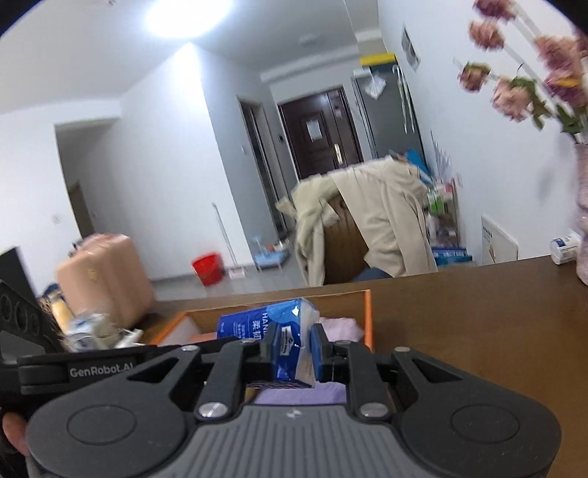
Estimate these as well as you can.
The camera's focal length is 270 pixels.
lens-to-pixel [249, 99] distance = 330 centimetres
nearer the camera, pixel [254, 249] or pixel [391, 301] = pixel [391, 301]
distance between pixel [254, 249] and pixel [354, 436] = 301 centimetres
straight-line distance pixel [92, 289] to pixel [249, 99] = 366 centimetres
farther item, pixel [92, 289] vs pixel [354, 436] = pixel [92, 289]
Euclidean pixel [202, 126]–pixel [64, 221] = 177 centimetres
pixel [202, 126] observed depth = 245 centimetres
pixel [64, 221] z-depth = 202 centimetres
